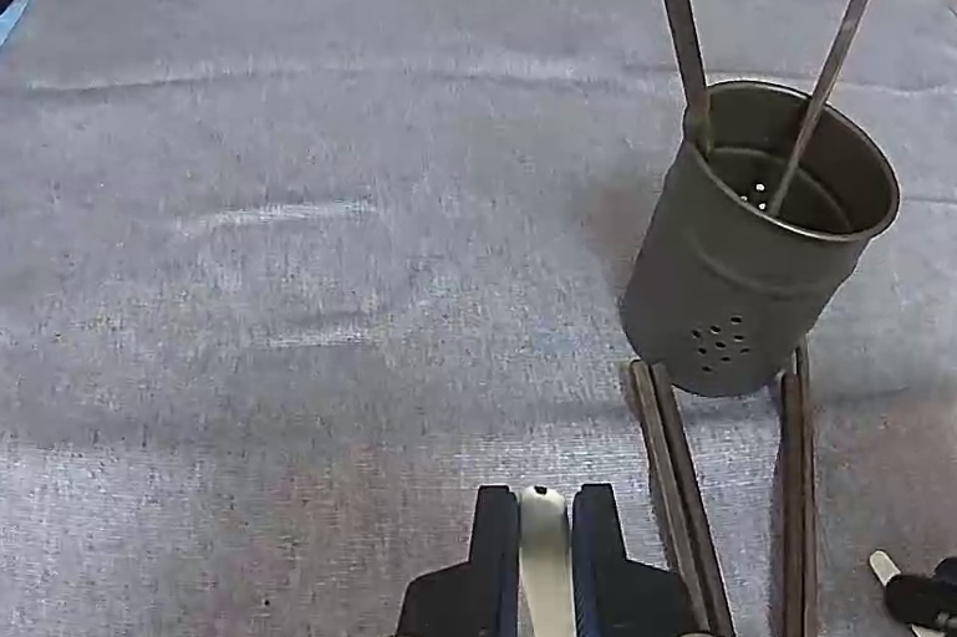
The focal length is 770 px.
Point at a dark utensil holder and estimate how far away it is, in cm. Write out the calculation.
Location: (731, 285)
Endpoints: (659, 195), (834, 291)
Span in pixels = √((834 − 659)² + (291 − 195)²) = 200 px
Real span ≈ 7.1 cm
Depth = focal length × real span / span in pixels = 770 × 7.1 / 200 = 27.3 cm
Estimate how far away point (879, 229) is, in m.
0.231
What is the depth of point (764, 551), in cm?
26.5
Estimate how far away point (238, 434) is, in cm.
26.1
